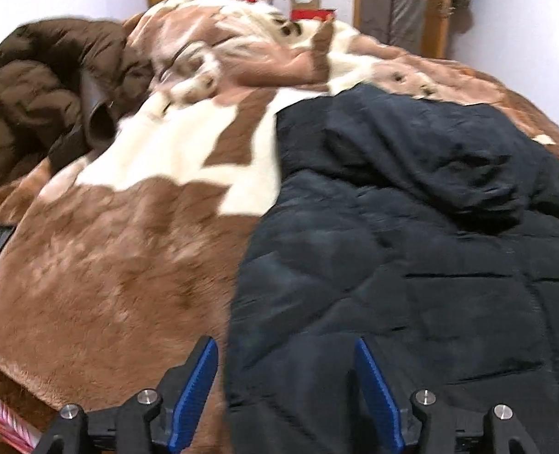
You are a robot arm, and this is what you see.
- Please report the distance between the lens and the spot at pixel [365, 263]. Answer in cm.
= 19.1
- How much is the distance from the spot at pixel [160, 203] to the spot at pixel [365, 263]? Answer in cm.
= 24.5
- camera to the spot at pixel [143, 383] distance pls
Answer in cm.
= 15.0
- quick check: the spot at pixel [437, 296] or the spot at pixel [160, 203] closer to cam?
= spot at pixel [437, 296]
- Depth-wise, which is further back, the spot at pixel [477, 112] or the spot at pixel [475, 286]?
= spot at pixel [477, 112]
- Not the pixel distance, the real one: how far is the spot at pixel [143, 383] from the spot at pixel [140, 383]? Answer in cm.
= 0.2
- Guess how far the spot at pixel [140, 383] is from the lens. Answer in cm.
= 15.0
